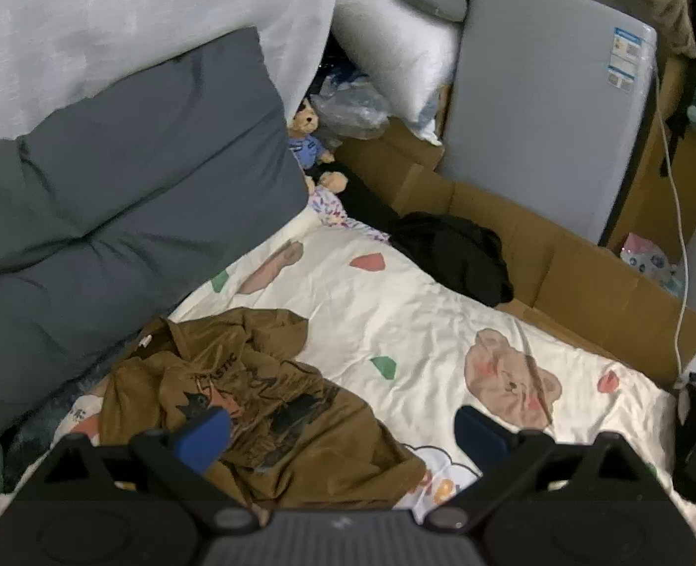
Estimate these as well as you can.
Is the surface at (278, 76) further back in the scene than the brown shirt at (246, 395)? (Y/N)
Y.
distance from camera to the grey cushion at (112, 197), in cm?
~45.9 centimetres.
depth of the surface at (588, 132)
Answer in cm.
~63.6 centimetres.
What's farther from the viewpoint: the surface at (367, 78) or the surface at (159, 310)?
The surface at (367, 78).
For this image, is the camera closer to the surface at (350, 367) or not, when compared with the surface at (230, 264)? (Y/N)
Y.
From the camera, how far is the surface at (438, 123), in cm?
~84.7 centimetres.
